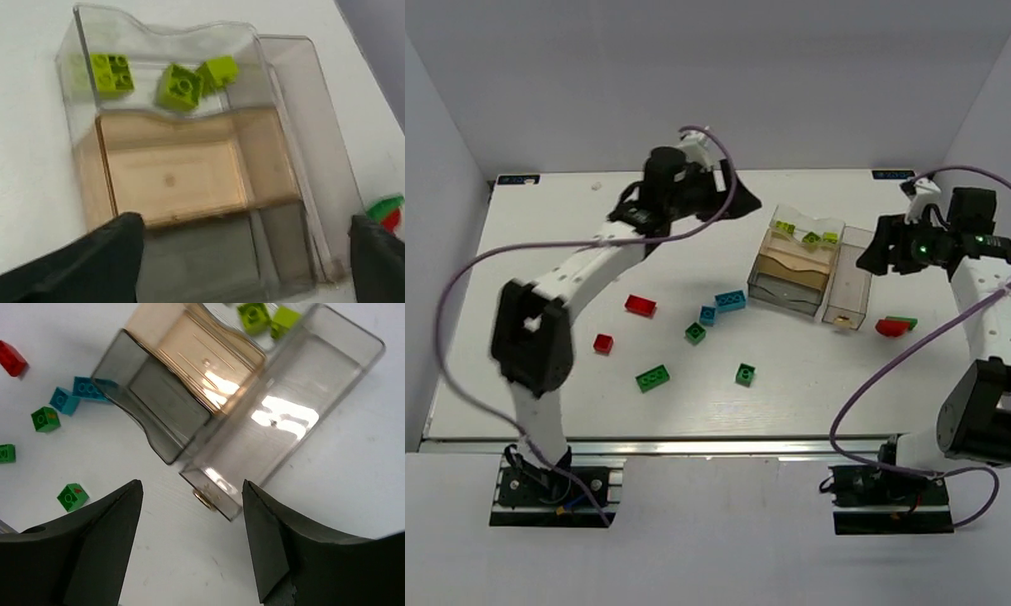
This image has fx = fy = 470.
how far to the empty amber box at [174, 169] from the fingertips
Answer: Roughly 26.3 cm
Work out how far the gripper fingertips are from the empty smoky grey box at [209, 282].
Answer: Roughly 26.1 cm
